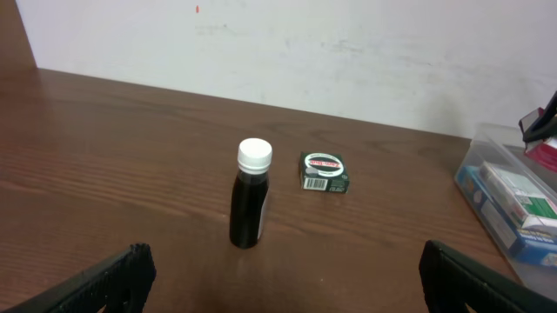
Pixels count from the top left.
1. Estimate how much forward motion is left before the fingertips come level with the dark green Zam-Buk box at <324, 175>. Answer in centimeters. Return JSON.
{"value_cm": 26.1}
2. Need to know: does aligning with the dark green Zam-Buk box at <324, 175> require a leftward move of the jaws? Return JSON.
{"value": false}
